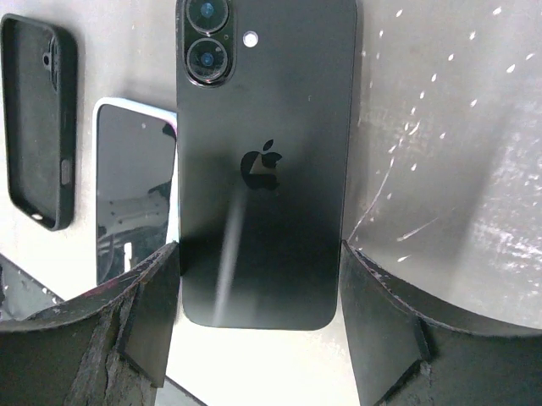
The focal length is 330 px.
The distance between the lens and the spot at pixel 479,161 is 123 mm.
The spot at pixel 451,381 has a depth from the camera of 61 mm.
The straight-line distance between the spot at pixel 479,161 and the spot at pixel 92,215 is 250 mm.
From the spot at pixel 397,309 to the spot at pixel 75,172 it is 250 mm.
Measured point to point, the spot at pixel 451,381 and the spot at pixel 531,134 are 96 mm apart.
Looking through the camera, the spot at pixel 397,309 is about 83 mm away.
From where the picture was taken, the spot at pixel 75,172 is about 250 mm away.
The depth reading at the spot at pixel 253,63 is 129 mm.
